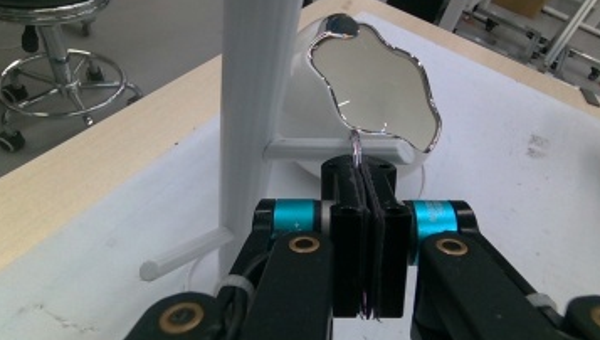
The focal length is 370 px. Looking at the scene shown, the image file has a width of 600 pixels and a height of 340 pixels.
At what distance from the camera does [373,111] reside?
32.5 cm

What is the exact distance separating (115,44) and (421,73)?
146.2 cm

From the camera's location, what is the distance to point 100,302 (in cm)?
21.3

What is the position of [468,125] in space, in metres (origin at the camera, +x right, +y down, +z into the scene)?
(0.191, -0.051, 0.404)

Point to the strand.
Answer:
(355, 143)

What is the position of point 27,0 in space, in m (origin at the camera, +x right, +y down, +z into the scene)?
(-0.547, -0.340, 0.754)

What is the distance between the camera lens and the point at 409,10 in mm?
1995

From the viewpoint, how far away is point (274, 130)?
4.85 inches

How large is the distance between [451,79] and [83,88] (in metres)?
1.095

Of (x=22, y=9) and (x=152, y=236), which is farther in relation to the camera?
(x=22, y=9)

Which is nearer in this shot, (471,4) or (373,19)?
(373,19)

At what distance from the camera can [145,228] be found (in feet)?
0.816

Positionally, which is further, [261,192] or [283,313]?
[261,192]

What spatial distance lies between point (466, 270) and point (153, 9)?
189.7cm

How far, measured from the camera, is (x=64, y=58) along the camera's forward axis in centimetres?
99.7

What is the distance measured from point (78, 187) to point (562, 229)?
1.356 feet

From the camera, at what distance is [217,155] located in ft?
1.001

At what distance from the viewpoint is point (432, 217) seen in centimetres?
8.3
